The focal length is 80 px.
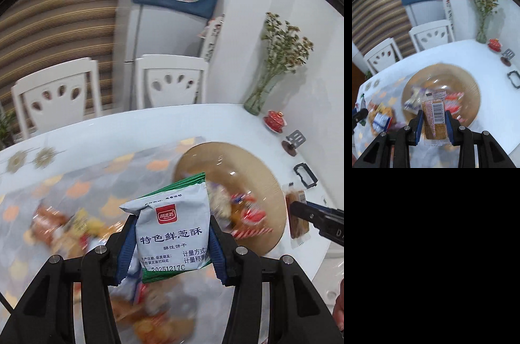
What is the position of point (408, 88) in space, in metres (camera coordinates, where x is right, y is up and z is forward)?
(-0.107, -0.017, 0.303)

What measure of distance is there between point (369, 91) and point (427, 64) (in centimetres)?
47.2

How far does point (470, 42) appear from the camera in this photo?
1.799 feet

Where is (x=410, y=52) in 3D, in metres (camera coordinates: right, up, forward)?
(-0.561, 0.736, 1.695)

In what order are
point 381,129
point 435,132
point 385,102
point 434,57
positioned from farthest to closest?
point 434,57
point 385,102
point 381,129
point 435,132

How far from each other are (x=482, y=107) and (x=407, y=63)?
1.648 feet

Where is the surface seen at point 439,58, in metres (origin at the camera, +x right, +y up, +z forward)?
(0.023, 0.154, 0.479)

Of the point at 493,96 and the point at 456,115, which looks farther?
the point at 493,96

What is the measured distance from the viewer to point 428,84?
0.341m

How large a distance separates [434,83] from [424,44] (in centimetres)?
45.5

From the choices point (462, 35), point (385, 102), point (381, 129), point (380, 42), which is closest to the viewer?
point (381, 129)

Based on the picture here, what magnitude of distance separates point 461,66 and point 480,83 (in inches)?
5.46

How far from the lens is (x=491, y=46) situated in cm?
43.9

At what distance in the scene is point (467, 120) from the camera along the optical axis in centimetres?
20.7

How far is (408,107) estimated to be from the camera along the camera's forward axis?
256mm

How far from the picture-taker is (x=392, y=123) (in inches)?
10.59

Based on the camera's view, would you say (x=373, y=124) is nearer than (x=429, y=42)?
Yes

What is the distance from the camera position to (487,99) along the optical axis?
293 mm

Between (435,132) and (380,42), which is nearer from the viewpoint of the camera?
(435,132)

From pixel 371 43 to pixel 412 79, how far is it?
164.6cm

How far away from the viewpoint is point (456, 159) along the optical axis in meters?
0.183

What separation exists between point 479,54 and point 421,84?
416 mm

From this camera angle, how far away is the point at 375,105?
33.5 cm
